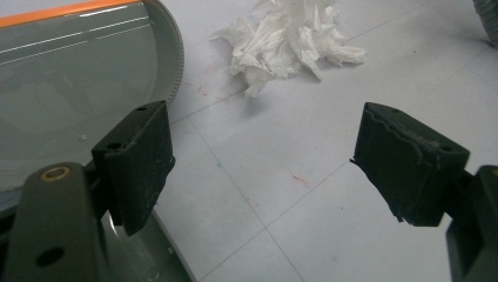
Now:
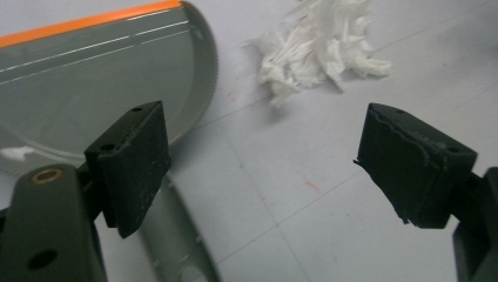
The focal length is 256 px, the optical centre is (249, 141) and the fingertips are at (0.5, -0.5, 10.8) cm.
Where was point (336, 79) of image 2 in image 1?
[312, 67]
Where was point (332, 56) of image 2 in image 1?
[306, 44]
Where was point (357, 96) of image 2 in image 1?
[335, 85]
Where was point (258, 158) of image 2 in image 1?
[238, 154]
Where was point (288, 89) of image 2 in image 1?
[264, 77]
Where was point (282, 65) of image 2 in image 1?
[254, 54]
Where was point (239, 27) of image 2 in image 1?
[204, 21]
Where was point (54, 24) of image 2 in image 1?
out of view
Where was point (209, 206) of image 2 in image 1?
[184, 213]
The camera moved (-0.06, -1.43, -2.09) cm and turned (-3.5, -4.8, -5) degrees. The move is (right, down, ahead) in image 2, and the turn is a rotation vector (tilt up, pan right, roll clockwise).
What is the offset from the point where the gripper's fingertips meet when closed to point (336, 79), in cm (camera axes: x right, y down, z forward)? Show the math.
Same point in image 1: (312, 67)
Lens distortion: small
Corrected for the turn = (312, 67) rotated by (3.5, 4.8, 5) degrees = (344, 55)
Disparity in y = 55 - 79 = -24 px
Pixels from centre = 55 - 141 = -86 px
Depth = (focal length · move down - pixels from centre · move ahead) / disparity = (256 · (-1.43) - (-86) · (-2.09)) / (-24) = (-366.08 - 179.74) / (-24) = -545.82 / (-24) = 22.7 cm
Right of the camera = (x - centre x) · depth / focal length = (336 - 249) · 22.7 / 256 = 7.7 cm
Down from the camera = (y - centre y) · depth / focal length = (79 - 141) · 22.7 / 256 = -5.5 cm
From the fingertips = (right, down, depth) - fingertips = (7.7, -5.5, 22.7) - (0.5, -0.5, 10.8) = (7.2, -5.0, 11.9) cm
Between the fingers? no
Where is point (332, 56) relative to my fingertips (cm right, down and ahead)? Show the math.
Same point in image 1: (306, 44)
Lens distortion: small
Corrected for the turn = (306, 44) rotated by (3.5, 4.8, 5) degrees = (340, 30)
Disparity in y = 30 - 56 = -26 px
Pixels from centre = 30 - 141 = -111 px
Depth = (focal length · move down - pixels from centre · move ahead) / disparity = (256 · (-1.43) - (-111) · (-2.09)) / (-26) = (-366.08 - 231.99) / (-26) = -598.07 / (-26) = 23.0 cm
Right of the camera = (x - centre x) · depth / focal length = (332 - 249) · 23.0 / 256 = 7.5 cm
Down from the camera = (y - centre y) · depth / focal length = (56 - 141) · 23.0 / 256 = -7.6 cm
From the fingertips = (right, down, depth) - fingertips = (7.5, -7.6, 23.0) - (0.5, -0.5, 10.8) = (7.0, -7.1, 12.2) cm
Between the fingers? no
